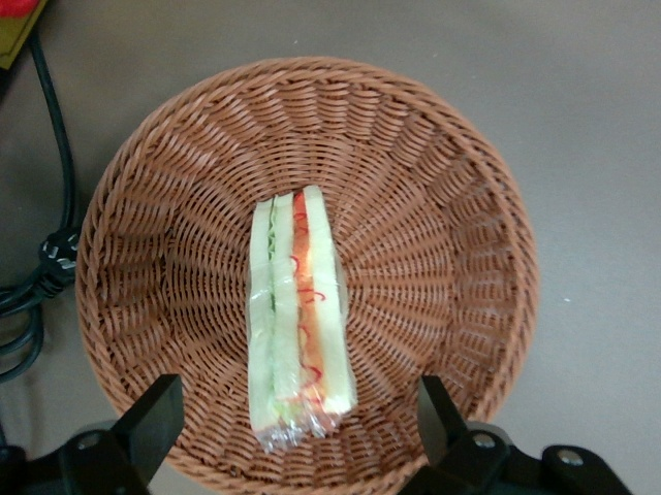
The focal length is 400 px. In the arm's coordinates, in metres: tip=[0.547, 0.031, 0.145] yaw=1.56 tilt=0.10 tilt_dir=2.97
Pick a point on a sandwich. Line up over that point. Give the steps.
Sandwich: at (297, 323)
Spot straight below the gripper: (307, 353)
Error right in the picture ≈ -0.005 m
Error up in the picture ≈ 0.012 m
Picture right, in the arm's axes = (cos(yaw), sin(yaw)) = (cos(1.56), sin(1.56)) = (0.011, 1.000)
Picture up, in the arm's axes = (-sin(yaw), cos(yaw)) = (-1.000, 0.011)
Move = error right * picture right + error up * picture up = -0.005 * (0.011, 1.000) + 0.012 * (-1.000, 0.011) = (-0.012, -0.005) m
Target = tip + move = (0.547, 0.031) + (-0.012, -0.005) = (0.535, 0.026) m
Distance to move = sqrt((-0.012)^2 + (-0.005)^2) = 0.013 m
Already lined up (within 0.02 m)? 0.013 < 0.02, so yes
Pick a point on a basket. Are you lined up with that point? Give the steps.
Basket: at (435, 187)
Spot straight below the gripper: (307, 353)
Error right in the picture ≈ 0.088 m
Error up in the picture ≈ 0.090 m
Picture right, in the arm's axes = (cos(yaw), sin(yaw)) = (cos(1.56), sin(1.56)) = (0.011, 1.000)
Picture up, in the arm's axes = (-sin(yaw), cos(yaw)) = (-1.000, 0.011)
Move = error right * picture right + error up * picture up = 0.088 * (0.011, 1.000) + 0.090 * (-1.000, 0.011) = (-0.089, 0.089) m
Target = tip + move = (0.547, 0.031) + (-0.089, 0.089) = (0.458, 0.120) m
Distance to move = sqrt((-0.089)^2 + 0.089^2) = 0.126 m
Lined up (within 0.02 m)? 0.126 >= 0.02, so no
